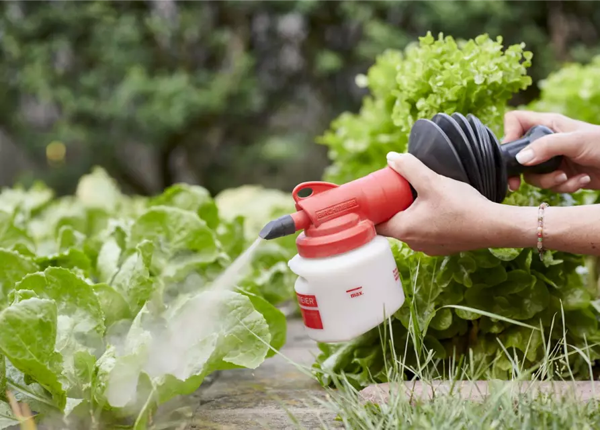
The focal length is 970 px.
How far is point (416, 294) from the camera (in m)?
1.046
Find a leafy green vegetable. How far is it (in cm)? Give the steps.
Location: (460, 273)
Edge pixels: (428, 33), (490, 375)
Apparent span = sqrt((490 - 428)**2 + (375 - 33)**2) = 348 px
Actual span ~ 38.5 cm
Depth = focal length * actual span / apparent span = 970 * 38.5 / 348 = 107.3 cm
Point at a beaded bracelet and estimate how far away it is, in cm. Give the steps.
Location: (541, 229)
Edge pixels: (540, 259), (542, 203)
Apparent span = sqrt((542 - 540)**2 + (259 - 203)**2) = 56 px
Actual span ~ 5.5 cm
Depth = focal length * actual span / apparent span = 970 * 5.5 / 56 = 95.3 cm
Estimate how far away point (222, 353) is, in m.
0.955
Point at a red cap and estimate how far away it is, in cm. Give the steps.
Location: (347, 211)
Edge pixels: (295, 241), (408, 185)
Apparent span = sqrt((408 - 295)**2 + (241 - 185)**2) = 126 px
Actual span ~ 12.4 cm
Depth = focal length * actual span / apparent span = 970 * 12.4 / 126 = 95.5 cm
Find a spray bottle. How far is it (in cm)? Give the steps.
Location: (371, 200)
Edge pixels: (298, 297), (540, 125)
Apparent span = sqrt((540 - 298)**2 + (297 - 125)**2) = 297 px
Actual span ~ 29.1 cm
Depth = focal length * actual span / apparent span = 970 * 29.1 / 297 = 95.0 cm
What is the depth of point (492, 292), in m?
1.077
